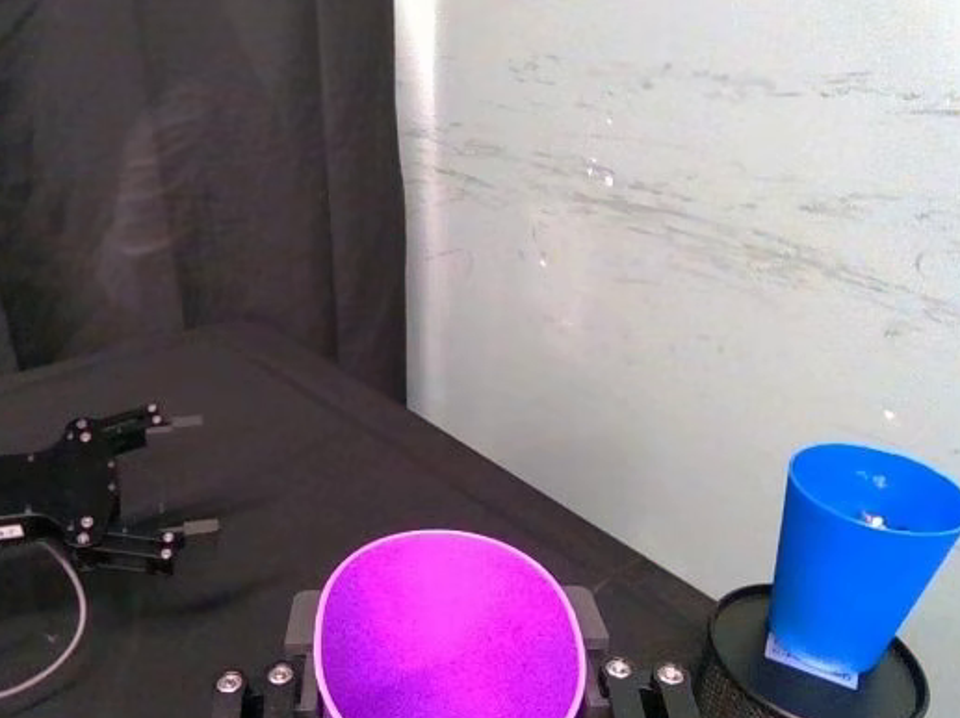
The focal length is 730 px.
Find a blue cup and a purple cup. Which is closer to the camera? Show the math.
Blue cup: at (864, 551), depth ~ 26.9 cm
Purple cup: at (444, 650), depth ~ 16.8 cm
Depths: 16.8 < 26.9
Closer to the camera: purple cup
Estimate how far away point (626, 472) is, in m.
0.865
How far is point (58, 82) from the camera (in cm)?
71.7
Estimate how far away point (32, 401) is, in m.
0.727
